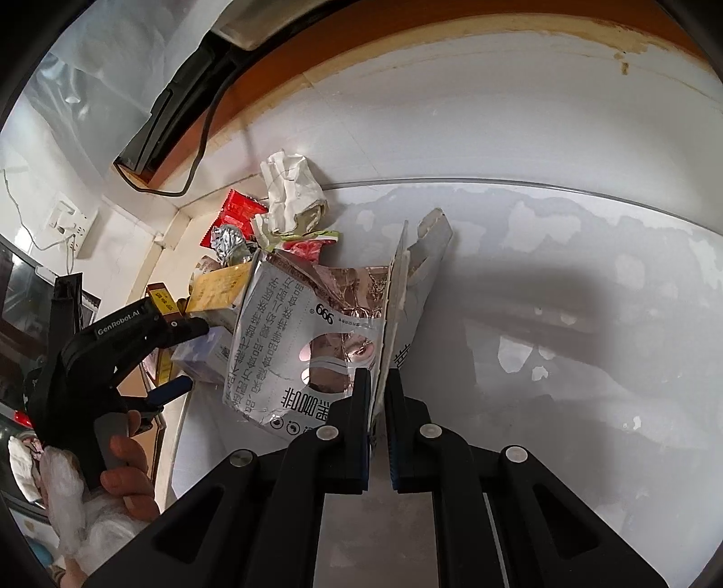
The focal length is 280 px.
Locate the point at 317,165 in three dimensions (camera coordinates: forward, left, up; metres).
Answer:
(0.227, 0.051, 0.129)

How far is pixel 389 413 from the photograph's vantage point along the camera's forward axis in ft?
0.293

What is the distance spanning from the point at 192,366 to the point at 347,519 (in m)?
0.176

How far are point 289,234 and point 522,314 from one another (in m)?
0.174

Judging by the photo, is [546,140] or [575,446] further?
[546,140]

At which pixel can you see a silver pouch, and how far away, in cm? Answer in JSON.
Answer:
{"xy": [289, 335], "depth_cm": 13.8}

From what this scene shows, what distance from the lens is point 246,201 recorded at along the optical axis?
287 millimetres

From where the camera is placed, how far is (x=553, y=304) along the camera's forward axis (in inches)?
4.87

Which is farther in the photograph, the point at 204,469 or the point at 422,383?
the point at 204,469

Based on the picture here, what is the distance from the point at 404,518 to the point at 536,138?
22.2 cm

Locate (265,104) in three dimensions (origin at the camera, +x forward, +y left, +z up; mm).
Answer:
(167, 87, 162)

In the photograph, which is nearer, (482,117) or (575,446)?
(575,446)

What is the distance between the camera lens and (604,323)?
10.6 cm

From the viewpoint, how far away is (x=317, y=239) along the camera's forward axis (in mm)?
207

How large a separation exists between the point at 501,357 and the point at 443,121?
14.2cm

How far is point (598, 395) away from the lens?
95 mm

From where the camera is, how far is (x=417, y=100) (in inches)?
5.22

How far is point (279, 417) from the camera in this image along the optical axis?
12.6cm
